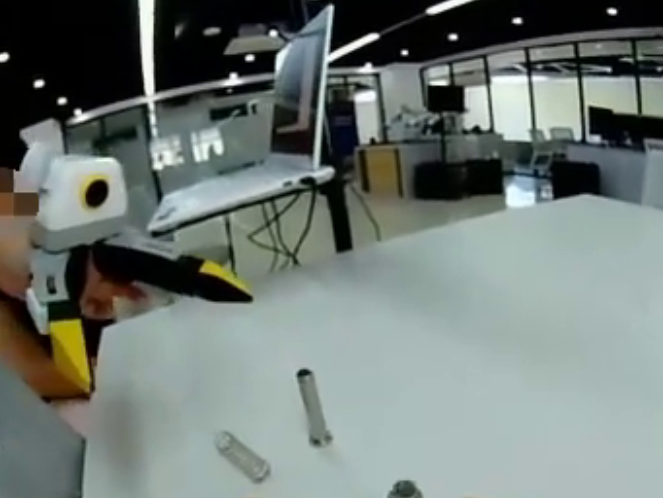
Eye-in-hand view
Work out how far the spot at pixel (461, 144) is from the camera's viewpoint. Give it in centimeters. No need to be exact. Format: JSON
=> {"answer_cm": 523}
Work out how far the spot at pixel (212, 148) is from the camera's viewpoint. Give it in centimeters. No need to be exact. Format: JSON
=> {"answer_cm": 565}
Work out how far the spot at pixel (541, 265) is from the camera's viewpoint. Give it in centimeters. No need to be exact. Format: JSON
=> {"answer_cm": 55}
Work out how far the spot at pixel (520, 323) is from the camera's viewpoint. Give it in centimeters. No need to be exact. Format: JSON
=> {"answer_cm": 39}
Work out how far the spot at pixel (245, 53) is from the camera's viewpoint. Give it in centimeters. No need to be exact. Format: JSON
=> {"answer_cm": 545}
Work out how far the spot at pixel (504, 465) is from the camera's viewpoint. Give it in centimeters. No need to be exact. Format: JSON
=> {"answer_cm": 22}
